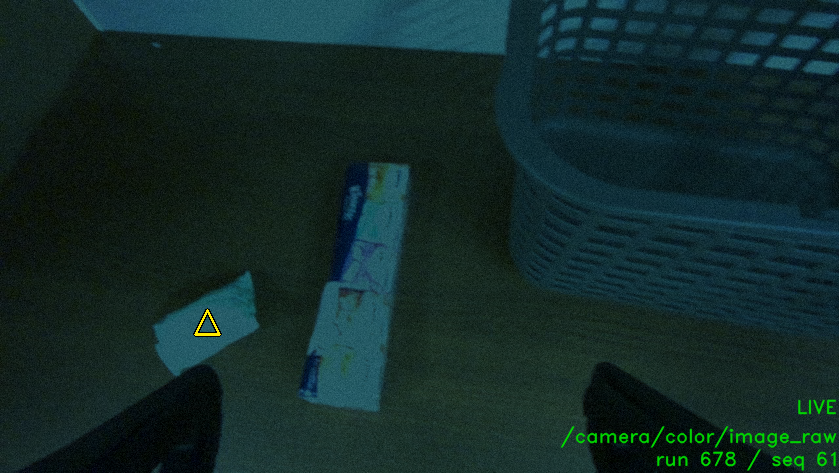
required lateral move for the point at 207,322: left
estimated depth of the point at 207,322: 45 centimeters
